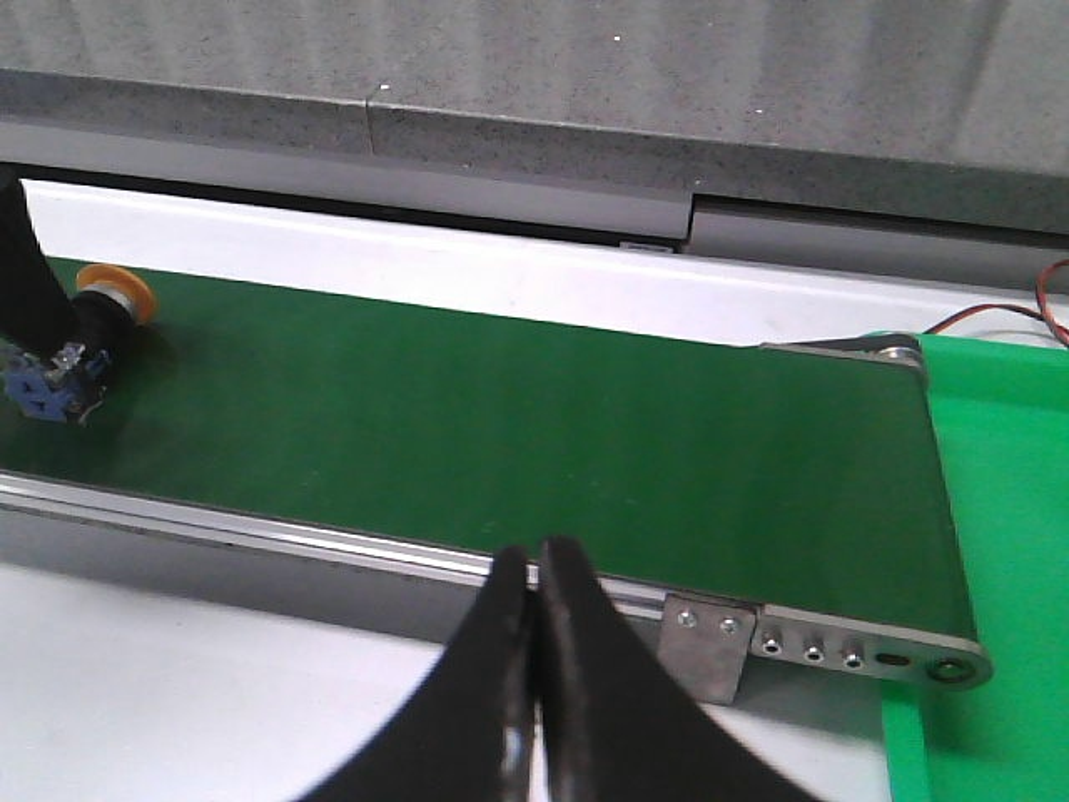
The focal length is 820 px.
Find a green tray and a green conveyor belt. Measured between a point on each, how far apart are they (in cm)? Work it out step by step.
Green tray: pixel (993, 742), depth ≈ 32.9 cm
Green conveyor belt: pixel (740, 472), depth ≈ 35.0 cm
Gap in the image plane ≈ 14.1 cm
Depth gap = 35.0 − 32.9 = 2.1 cm
Total distance = √(gap in the image plane² + depth gap²) = √(14.1² + 2.1²) = 14.3 cm
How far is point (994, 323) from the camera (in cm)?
52.8
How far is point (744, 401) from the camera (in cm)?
38.2
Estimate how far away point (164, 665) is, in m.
0.356
